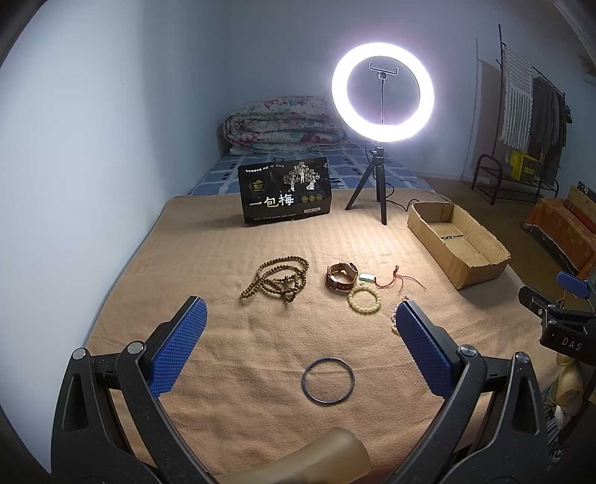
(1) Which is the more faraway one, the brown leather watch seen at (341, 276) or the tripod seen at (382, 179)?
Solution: The tripod sits farther back.
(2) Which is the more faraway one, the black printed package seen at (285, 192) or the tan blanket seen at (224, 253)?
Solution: The black printed package sits farther back.
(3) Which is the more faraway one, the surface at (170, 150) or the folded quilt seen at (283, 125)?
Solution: The folded quilt seen at (283, 125) sits farther back.
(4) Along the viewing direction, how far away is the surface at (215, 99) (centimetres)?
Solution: It's 105.6 cm away.
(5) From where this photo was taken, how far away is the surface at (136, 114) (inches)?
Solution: That's 17.6 in.
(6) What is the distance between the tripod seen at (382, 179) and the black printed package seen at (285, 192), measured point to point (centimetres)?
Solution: About 26.0 cm, straight-line.
